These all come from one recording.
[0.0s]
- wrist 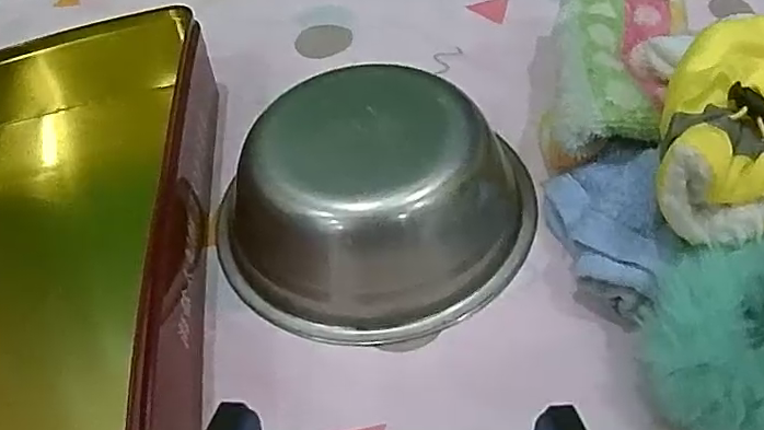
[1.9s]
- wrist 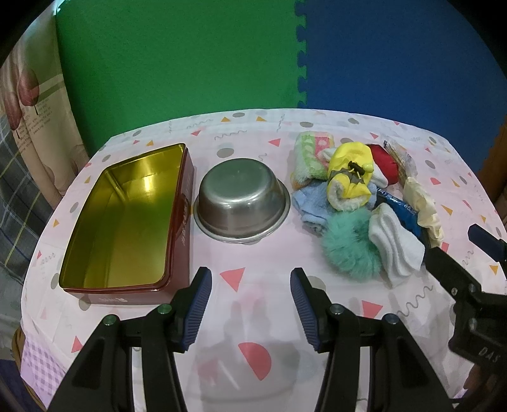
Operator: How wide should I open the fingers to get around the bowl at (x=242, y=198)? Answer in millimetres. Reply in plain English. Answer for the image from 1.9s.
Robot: Looks like 114 mm.
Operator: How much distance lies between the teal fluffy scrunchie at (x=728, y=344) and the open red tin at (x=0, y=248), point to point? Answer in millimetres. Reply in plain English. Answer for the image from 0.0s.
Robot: It comes to 303 mm.
